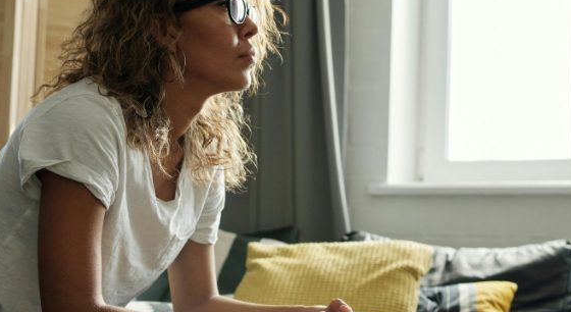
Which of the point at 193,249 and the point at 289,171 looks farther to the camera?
the point at 289,171

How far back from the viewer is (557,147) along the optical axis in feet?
9.40

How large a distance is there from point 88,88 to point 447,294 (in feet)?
4.24

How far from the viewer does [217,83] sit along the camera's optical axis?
4.54ft

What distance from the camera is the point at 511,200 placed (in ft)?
8.95

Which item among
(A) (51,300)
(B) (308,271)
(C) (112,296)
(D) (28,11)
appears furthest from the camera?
(D) (28,11)

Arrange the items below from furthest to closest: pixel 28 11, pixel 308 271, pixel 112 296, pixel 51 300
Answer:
pixel 28 11 → pixel 308 271 → pixel 112 296 → pixel 51 300

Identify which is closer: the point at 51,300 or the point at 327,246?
the point at 51,300

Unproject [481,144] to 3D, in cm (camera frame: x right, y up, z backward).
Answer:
(71, 4, -301)

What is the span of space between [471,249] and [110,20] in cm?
145

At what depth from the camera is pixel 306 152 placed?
9.68 ft

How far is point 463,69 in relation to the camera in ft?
10.1

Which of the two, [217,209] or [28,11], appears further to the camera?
[28,11]

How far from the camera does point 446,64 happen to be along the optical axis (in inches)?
122

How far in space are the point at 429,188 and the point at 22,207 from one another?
6.12 feet

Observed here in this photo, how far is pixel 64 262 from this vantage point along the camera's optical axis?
1055mm

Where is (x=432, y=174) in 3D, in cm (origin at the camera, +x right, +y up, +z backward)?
(55, -7, -307)

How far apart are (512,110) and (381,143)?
480 mm

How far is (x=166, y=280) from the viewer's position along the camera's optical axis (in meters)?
2.55

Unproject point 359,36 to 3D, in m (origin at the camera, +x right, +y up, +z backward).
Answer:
(0.27, 0.44, -3.07)

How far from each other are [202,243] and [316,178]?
1486 mm

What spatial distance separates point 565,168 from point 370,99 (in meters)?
0.72

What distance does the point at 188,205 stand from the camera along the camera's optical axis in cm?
137
